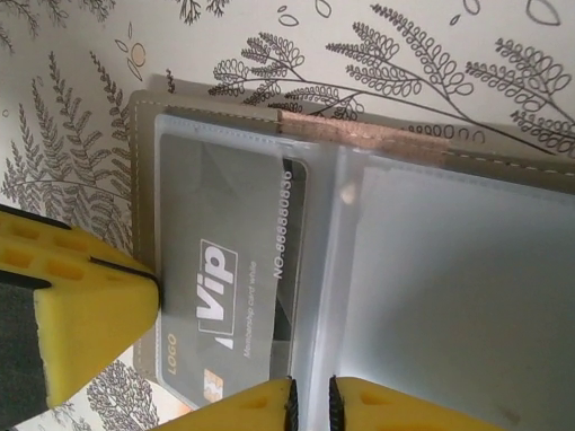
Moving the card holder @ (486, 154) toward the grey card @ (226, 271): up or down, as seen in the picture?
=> down
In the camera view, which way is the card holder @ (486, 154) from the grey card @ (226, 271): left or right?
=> right
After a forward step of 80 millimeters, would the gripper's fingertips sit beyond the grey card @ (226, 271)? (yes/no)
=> yes
